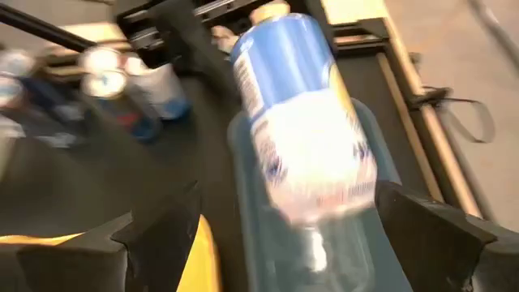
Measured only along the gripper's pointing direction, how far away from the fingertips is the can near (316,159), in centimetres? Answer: About 2.5 centimetres.
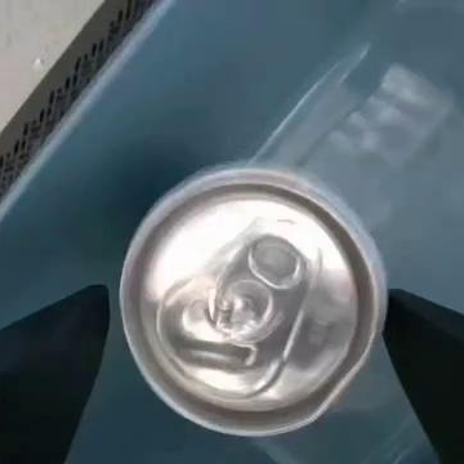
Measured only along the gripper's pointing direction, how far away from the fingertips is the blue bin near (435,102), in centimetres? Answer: About 11.4 centimetres.
